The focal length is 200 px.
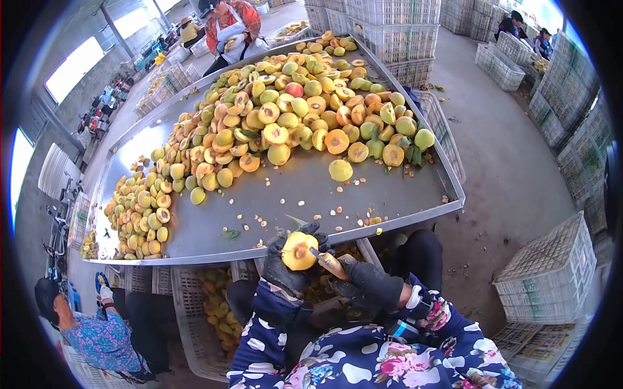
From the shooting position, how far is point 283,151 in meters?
0.576

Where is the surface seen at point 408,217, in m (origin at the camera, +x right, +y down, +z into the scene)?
(0.208, 0.059, 0.414)

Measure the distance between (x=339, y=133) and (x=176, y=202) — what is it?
0.643 m

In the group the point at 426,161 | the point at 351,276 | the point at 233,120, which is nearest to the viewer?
the point at 351,276

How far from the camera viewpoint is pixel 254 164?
1.916ft

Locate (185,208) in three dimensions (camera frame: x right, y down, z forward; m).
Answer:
(-0.473, 0.060, 0.608)

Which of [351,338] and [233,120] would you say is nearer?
[351,338]

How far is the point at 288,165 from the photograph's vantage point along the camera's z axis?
1.996 ft

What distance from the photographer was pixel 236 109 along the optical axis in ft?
1.826

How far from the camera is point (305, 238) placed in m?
0.339

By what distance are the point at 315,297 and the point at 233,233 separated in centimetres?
40.2

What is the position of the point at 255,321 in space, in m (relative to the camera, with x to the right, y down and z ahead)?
(-0.104, 0.223, 0.279)

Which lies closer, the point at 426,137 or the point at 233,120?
the point at 426,137

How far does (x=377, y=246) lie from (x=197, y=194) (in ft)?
2.580

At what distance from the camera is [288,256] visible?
32.3cm

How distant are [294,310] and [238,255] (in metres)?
0.207

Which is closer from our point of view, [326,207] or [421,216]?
[421,216]

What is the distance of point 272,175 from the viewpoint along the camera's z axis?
1.955 ft

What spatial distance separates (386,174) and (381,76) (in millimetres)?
485

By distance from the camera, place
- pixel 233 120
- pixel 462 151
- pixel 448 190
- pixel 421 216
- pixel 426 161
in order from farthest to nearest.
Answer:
1. pixel 462 151
2. pixel 233 120
3. pixel 426 161
4. pixel 448 190
5. pixel 421 216

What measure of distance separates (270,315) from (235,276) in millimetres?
396

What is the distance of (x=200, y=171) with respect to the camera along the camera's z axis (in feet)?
1.876

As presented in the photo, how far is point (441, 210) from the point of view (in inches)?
16.11
